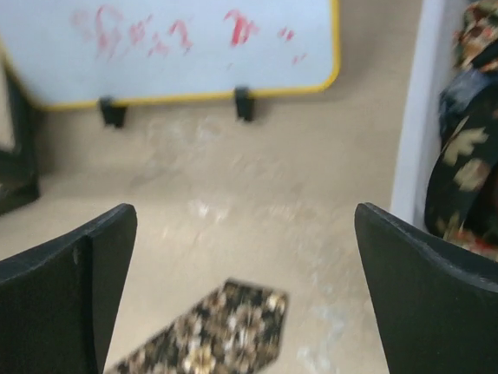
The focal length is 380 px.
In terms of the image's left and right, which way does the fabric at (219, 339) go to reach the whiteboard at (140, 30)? left
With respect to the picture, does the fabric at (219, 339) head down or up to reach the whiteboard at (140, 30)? up
